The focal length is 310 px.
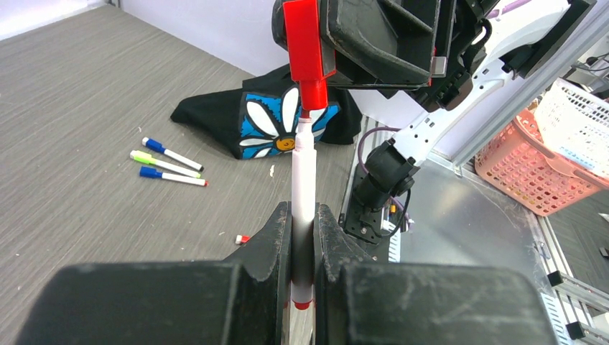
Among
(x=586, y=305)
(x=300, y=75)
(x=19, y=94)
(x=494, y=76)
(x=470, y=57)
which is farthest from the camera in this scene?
(x=586, y=305)

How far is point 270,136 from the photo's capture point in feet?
1.874

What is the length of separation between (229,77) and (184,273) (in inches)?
30.32

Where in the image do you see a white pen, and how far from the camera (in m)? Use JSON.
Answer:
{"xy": [304, 172], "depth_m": 0.115}

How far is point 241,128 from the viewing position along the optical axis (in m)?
0.550

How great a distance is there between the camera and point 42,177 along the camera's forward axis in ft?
1.412

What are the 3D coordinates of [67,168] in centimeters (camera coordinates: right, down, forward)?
(-34.9, -0.9, 45.2)

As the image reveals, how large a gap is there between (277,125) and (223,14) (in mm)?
383

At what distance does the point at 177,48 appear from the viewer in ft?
2.455

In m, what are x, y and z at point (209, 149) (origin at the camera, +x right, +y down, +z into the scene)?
(-0.177, -0.047, 0.578)

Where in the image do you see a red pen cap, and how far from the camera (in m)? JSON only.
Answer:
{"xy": [307, 57], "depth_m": 0.097}

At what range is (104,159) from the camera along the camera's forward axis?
0.484m

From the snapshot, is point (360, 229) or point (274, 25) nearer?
point (274, 25)

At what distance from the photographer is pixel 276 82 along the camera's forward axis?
560 millimetres

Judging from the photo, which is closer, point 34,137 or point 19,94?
point 34,137

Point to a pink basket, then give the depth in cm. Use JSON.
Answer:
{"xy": [546, 172], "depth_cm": 76.3}

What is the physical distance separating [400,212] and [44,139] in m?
0.641

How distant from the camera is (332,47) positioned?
0.099 meters

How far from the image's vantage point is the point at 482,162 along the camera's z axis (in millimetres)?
857

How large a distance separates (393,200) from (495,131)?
354 mm
